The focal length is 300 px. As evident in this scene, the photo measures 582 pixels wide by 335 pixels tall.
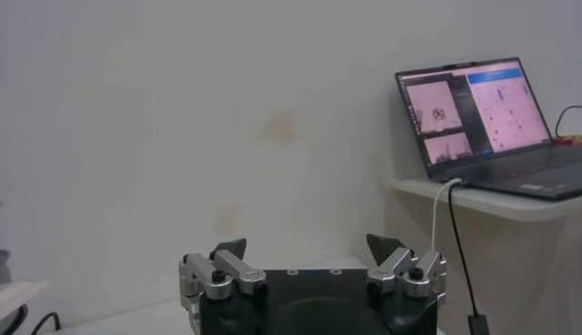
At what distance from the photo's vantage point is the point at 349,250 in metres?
0.74

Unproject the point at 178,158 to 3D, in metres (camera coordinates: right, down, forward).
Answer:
(-0.238, -0.030, 0.620)

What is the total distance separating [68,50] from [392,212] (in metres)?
0.78

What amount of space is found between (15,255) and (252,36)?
2.064ft

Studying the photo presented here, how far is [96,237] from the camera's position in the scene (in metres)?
0.59

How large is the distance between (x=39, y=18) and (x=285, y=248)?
65.6cm

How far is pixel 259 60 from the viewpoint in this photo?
0.65m

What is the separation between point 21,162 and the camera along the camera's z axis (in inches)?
21.66

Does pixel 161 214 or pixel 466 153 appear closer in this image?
pixel 161 214

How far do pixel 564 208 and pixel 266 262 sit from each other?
1.754 feet

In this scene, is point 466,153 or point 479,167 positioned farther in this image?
point 466,153

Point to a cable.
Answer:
[434,221]

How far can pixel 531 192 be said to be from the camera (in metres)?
0.43

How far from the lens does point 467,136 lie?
69.5 centimetres

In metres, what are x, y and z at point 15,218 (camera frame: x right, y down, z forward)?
(-0.521, 0.086, 0.557)

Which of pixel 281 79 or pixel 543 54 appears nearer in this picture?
pixel 281 79

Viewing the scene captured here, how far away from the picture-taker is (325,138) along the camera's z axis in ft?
2.29

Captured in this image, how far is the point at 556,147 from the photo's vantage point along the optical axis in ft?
2.33
